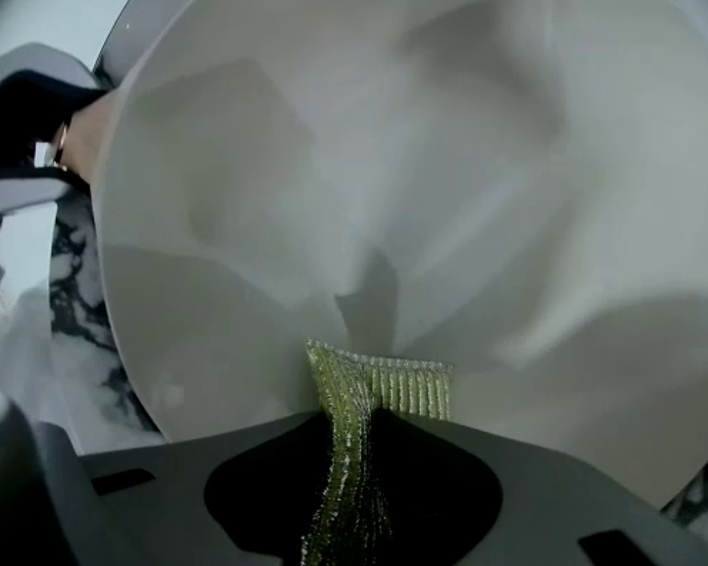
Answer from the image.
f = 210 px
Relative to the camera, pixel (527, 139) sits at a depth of 91 mm.
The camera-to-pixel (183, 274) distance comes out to 112 mm.
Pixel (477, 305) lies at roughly 113 mm from the camera.
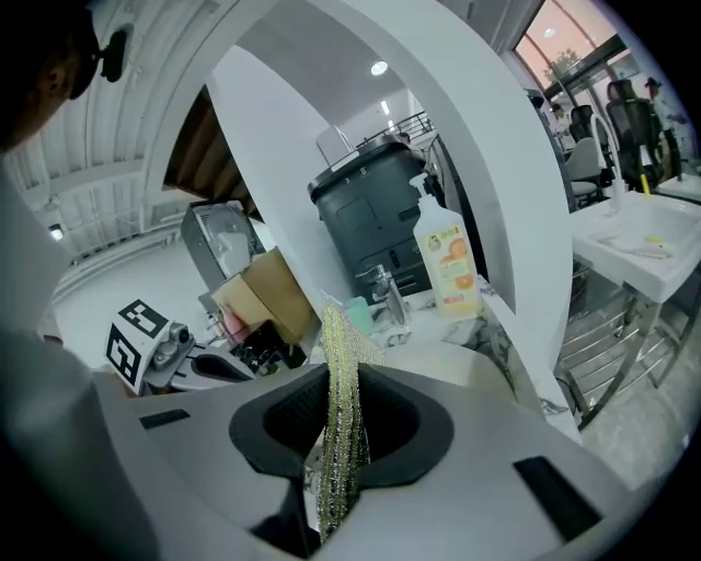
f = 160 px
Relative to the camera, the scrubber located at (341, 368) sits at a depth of 96 mm.
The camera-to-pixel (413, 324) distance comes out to 401 mm.
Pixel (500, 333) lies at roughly 228 mm from the camera.
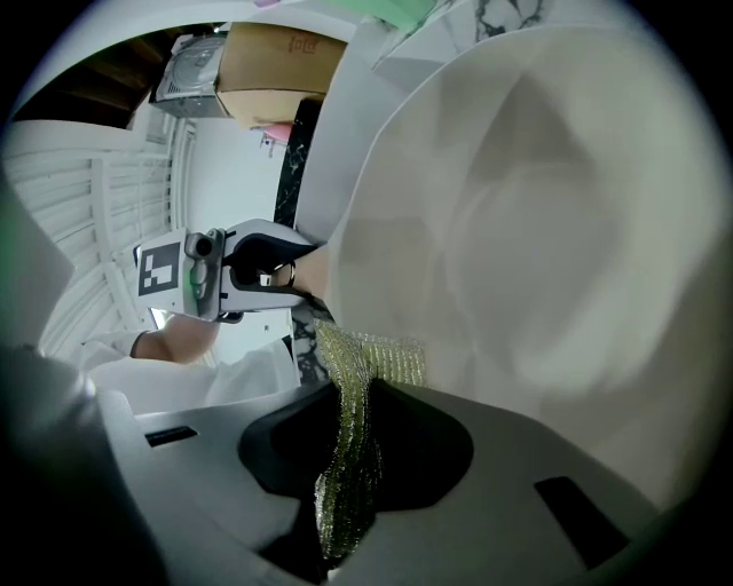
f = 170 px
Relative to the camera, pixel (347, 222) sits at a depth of 140 mm.
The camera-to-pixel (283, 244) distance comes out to 169 mm.
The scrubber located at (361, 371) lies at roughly 97 mm from the camera.
